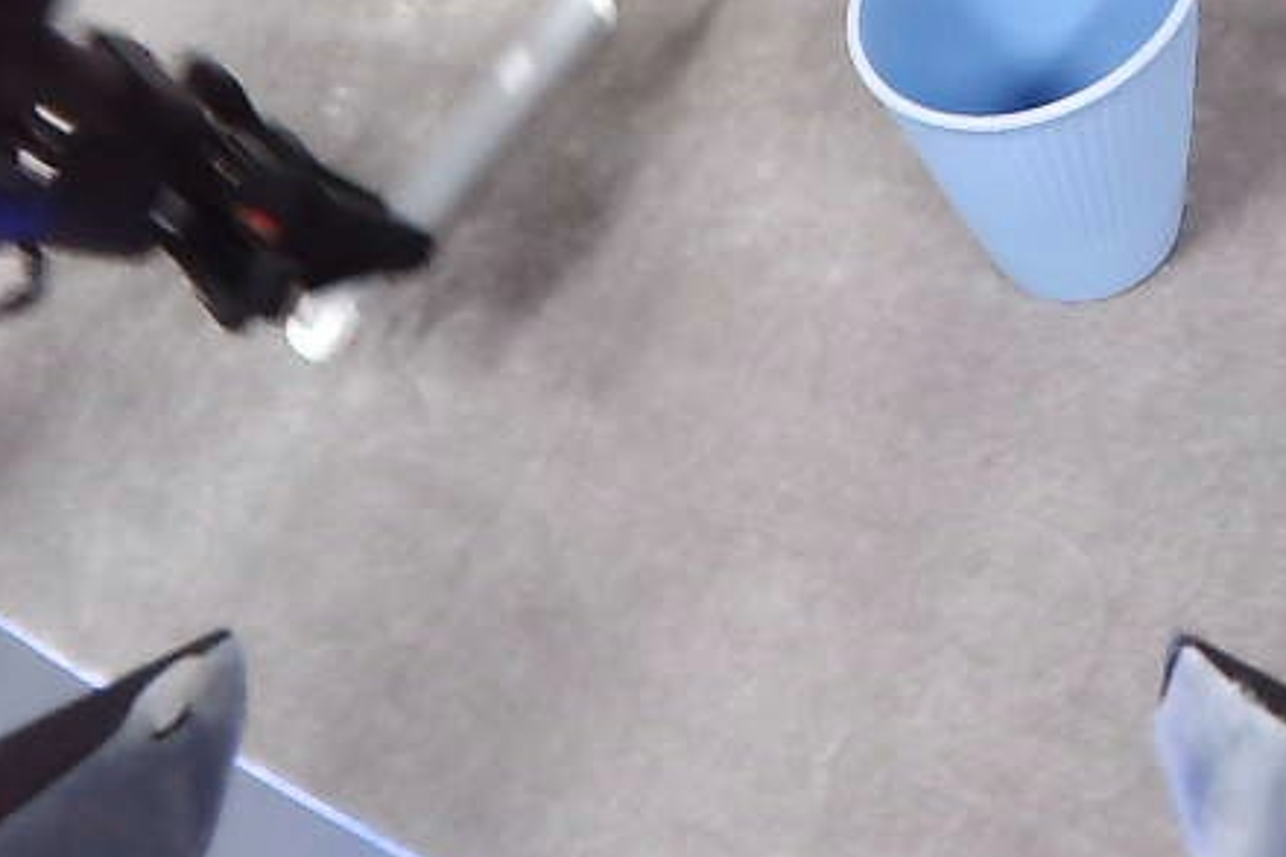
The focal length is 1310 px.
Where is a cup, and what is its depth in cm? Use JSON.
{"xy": [1027, 4], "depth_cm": 35.6}
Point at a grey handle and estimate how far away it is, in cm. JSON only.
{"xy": [580, 13], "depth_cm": 47.2}
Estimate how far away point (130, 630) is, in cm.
47.5
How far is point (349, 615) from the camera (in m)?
0.441
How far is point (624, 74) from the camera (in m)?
0.495
